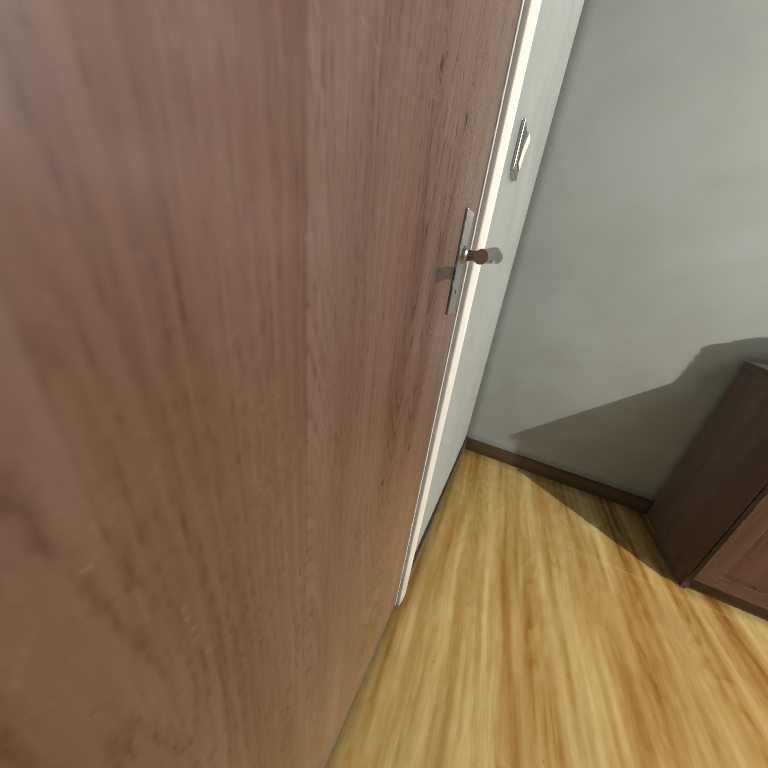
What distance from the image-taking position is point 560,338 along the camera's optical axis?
52.56 inches

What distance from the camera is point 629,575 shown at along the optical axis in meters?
1.09

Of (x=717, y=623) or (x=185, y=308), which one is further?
(x=717, y=623)

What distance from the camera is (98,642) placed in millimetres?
113

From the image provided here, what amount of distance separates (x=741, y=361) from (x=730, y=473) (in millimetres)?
439

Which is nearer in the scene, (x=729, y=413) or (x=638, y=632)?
(x=638, y=632)

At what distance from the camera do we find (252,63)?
10.5 cm

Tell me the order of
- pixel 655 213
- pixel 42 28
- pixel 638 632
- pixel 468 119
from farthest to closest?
pixel 655 213
pixel 638 632
pixel 468 119
pixel 42 28

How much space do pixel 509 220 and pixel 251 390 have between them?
3.053 ft

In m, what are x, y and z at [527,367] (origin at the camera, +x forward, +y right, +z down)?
(1.439, 0.727, -0.084)

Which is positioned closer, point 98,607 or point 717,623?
point 98,607

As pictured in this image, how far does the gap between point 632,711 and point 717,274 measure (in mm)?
1420

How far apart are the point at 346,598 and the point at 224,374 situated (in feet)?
1.35

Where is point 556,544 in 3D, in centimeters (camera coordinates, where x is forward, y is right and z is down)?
(118.1, 71.7, 66.7)

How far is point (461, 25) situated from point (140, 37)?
0.974 ft

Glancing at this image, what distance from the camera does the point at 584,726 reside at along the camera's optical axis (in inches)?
27.79

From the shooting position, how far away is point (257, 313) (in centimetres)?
13.7

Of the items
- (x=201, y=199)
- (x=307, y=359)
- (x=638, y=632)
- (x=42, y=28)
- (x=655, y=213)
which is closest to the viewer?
(x=42, y=28)

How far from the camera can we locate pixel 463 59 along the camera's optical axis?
26.3cm

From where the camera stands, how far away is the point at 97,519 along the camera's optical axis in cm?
10.1

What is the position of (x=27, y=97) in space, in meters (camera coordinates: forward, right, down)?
(0.065, -0.082, -0.065)

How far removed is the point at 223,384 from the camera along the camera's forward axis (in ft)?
0.43

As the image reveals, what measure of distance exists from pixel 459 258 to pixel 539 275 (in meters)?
1.10
